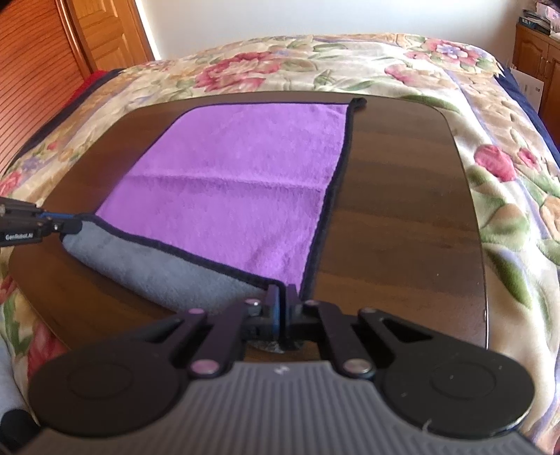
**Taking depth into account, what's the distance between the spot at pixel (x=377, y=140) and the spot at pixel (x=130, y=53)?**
About 1.948m.

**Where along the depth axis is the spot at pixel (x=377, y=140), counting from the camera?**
About 0.279m.

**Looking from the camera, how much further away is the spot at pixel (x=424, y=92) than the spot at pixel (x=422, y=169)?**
About 0.125m.

